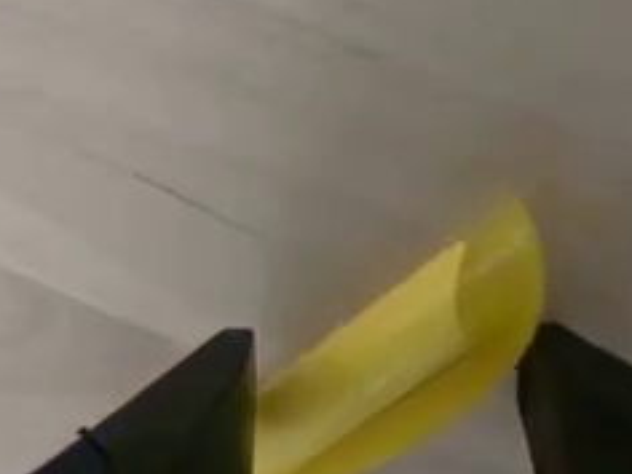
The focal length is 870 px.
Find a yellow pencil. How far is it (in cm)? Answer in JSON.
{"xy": [400, 349], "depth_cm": 9.9}
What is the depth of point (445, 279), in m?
0.099
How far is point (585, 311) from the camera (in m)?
0.100
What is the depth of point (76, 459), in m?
0.069
